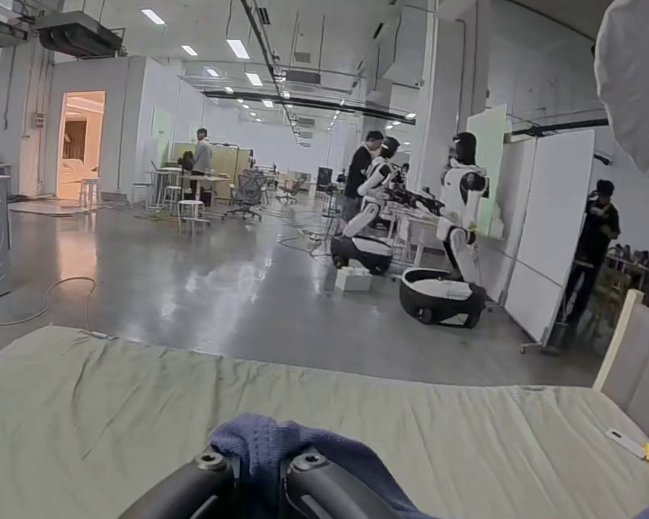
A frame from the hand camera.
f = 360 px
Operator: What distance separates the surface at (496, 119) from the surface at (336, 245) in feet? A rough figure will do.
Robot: 8 ft.
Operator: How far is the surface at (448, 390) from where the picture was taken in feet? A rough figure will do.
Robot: 3 ft.
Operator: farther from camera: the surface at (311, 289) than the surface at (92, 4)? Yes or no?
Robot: No.
